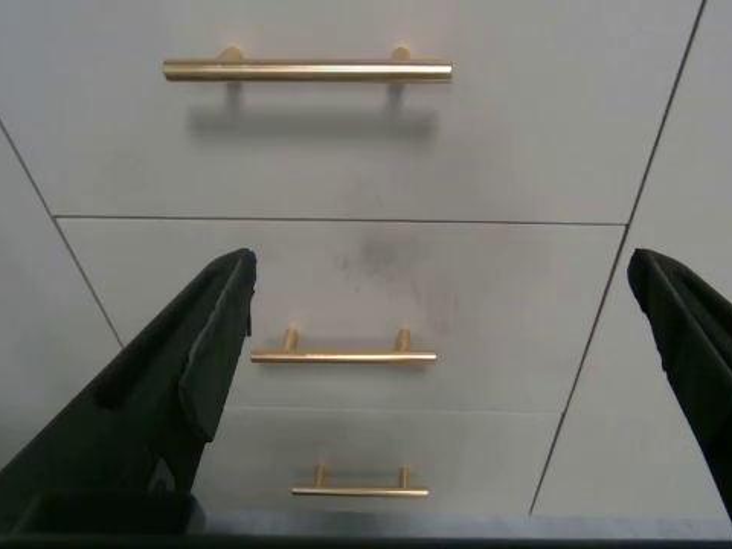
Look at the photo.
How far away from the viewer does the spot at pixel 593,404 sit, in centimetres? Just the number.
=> 47.9
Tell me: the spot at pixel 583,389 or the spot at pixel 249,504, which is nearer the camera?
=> spot at pixel 583,389
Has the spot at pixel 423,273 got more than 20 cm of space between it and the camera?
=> Yes
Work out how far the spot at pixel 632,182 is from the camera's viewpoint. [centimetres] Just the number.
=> 30.8
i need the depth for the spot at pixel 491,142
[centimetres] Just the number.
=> 29.3
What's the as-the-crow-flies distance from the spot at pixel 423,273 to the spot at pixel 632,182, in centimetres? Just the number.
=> 15.4
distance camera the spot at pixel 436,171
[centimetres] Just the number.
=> 30.9
